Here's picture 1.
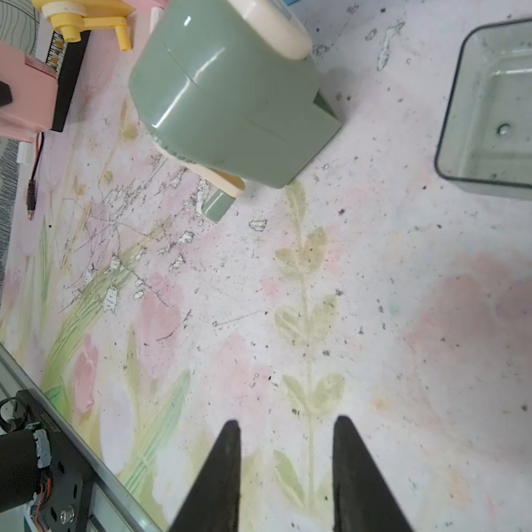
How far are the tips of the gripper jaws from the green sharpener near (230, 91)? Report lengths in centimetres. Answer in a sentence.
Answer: The gap between the jaw tips and the green sharpener near (230, 91) is about 11.2 cm.
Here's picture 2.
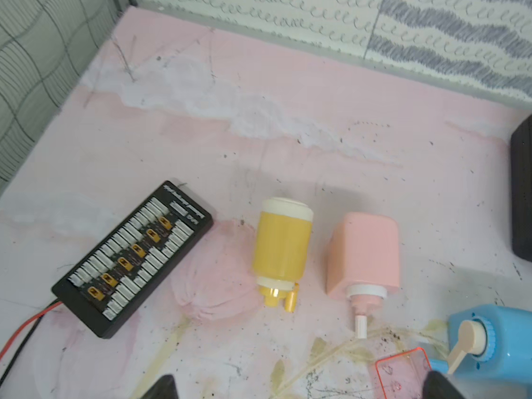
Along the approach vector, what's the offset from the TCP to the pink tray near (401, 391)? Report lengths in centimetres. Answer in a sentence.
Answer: In the pointing direction, the distance still to close between the jaws and the pink tray near (401, 391) is 13.7 cm.
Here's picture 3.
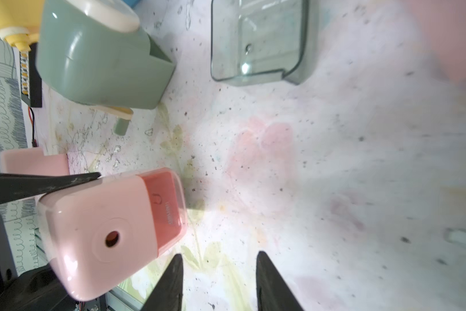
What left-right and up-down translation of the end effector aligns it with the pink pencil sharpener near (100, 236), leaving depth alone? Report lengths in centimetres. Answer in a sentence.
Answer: Aligning the claw with the pink pencil sharpener near (100, 236) in the gripper's own frame takes 6.5 cm left and 0.3 cm up.
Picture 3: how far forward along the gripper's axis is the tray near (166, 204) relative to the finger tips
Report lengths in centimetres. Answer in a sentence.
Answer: Ignoring sideways offset, the tray near (166, 204) is ahead of the fingertips along the gripper's axis by 4.8 cm.
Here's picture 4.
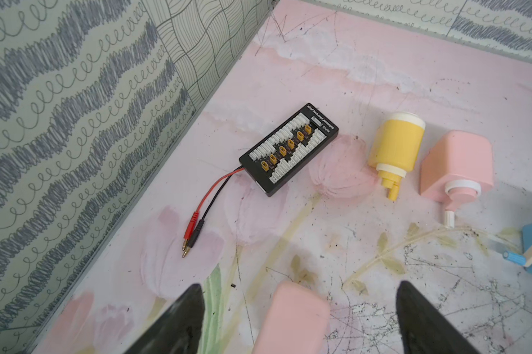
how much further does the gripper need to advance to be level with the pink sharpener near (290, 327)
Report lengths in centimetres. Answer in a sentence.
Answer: In the pointing direction, the distance still to close between the jaws and the pink sharpener near (290, 327) is 6.1 cm.
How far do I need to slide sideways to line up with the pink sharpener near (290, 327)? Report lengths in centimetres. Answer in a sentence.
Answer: Lining my fingers up with the pink sharpener near (290, 327) takes a sideways move of 0.8 cm left.
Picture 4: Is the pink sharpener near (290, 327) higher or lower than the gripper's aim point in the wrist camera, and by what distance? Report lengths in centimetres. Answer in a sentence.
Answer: In the gripper's frame, the pink sharpener near (290, 327) sits relative to its pointing line, up or down, at 12.4 cm down.
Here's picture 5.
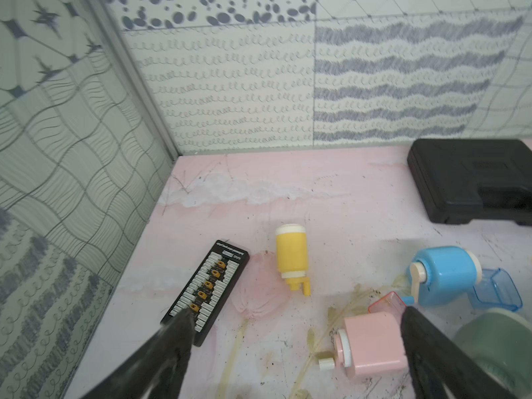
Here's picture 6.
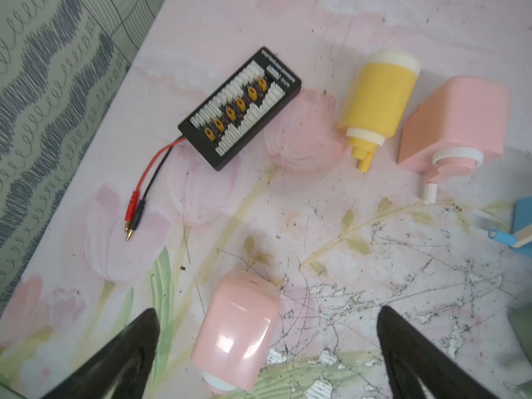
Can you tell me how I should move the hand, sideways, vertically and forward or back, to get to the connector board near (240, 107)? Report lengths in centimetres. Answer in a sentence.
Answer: I can touch the connector board near (240, 107) with my fingertips by moving 3.3 cm left, 5.4 cm up and 21.5 cm forward.
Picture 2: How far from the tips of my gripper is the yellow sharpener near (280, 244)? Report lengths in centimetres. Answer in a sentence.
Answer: The gap between the jaw tips and the yellow sharpener near (280, 244) is about 17.1 cm.
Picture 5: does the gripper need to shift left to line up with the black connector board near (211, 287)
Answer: yes
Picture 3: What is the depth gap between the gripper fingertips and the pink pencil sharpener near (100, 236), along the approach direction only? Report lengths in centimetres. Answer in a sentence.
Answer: In the gripper's forward direction, the gap from the tips to the pink pencil sharpener near (100, 236) measures 1.2 cm.
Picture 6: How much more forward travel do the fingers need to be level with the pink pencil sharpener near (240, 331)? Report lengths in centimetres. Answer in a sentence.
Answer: The remaining forward travel before the fingers are even with the pink pencil sharpener near (240, 331) is 4.2 cm.
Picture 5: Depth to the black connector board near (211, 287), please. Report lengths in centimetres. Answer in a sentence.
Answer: From where the picture was taken, the black connector board near (211, 287) is about 35.7 cm away.
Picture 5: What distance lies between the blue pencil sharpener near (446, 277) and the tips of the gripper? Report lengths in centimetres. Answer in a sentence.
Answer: The blue pencil sharpener near (446, 277) sits 27.9 cm from the gripper's fingertips.
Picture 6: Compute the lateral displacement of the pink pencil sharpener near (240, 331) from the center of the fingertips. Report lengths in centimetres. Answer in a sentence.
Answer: Taken left-right from the claw, the pink pencil sharpener near (240, 331) is located 2.1 cm left.
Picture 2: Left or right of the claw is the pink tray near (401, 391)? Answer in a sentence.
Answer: Relative to the gripper, the pink tray near (401, 391) is on the right.
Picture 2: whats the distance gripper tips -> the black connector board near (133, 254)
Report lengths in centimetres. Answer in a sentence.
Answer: The black connector board near (133, 254) is located 27.2 cm from the end effector's fingertips.
